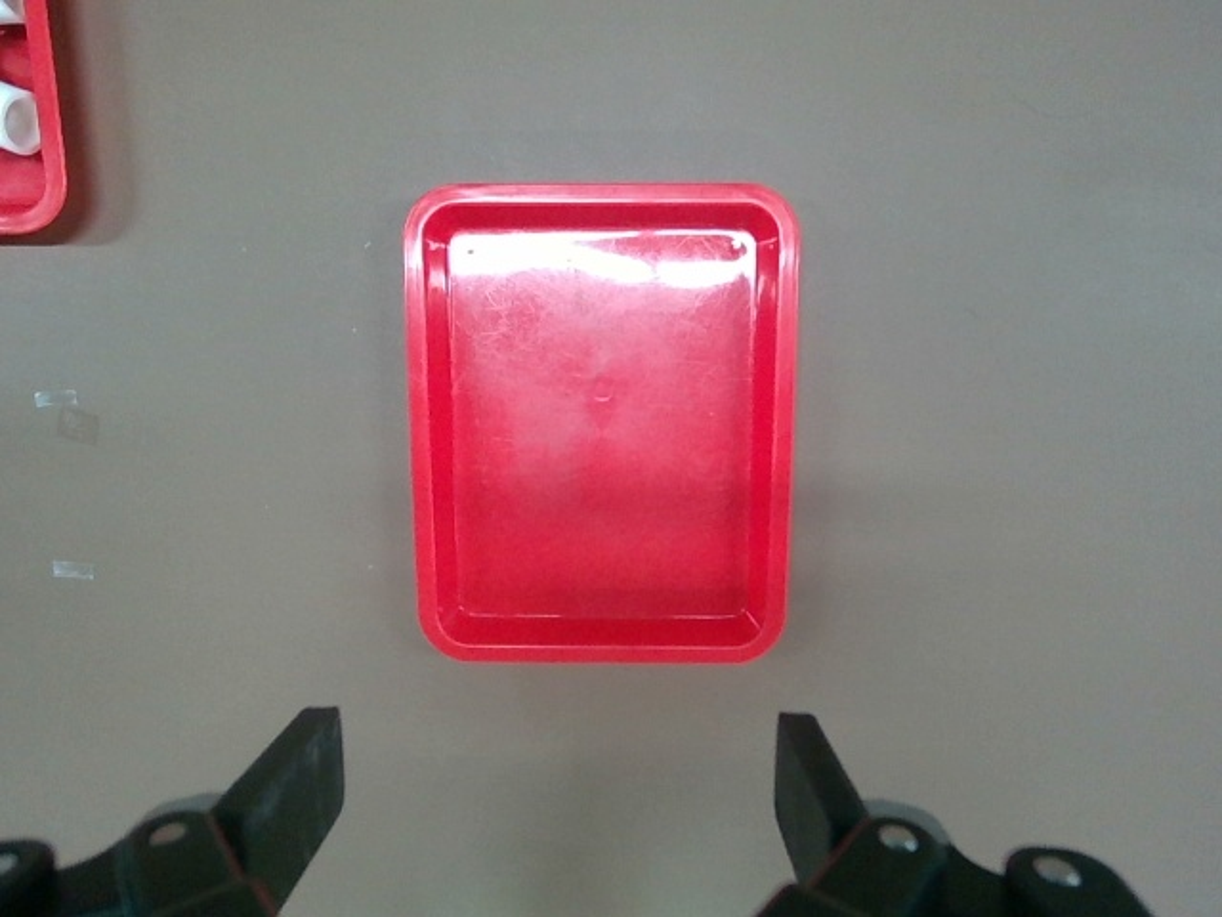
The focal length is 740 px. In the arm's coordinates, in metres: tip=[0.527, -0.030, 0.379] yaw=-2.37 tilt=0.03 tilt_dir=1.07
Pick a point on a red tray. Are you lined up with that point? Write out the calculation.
Red tray: at (604, 329)
Going straight down, the gripper lands at: (608, 479)
Error right in the picture ~ -0.001 m
Error up in the picture ~ 0.107 m
Picture right, in the arm's axes = (cos(yaw), sin(yaw)) = (cos(-2.37), sin(-2.37)) = (-0.717, -0.697)
Picture up, in the arm's axes = (-sin(yaw), cos(yaw)) = (0.697, -0.717)
Move = error right * picture right + error up * picture up = -0.001 * (-0.717, -0.697) + 0.107 * (0.697, -0.717) = (0.075, -0.076) m
Target = tip + move = (0.527, -0.030) + (0.075, -0.076) = (0.602, -0.106) m
Length of the move = sqrt(0.075**2 + (-0.076)**2) = 0.107 m
Lined up (within 0.02 m)? 0.107 >= 0.02, so no
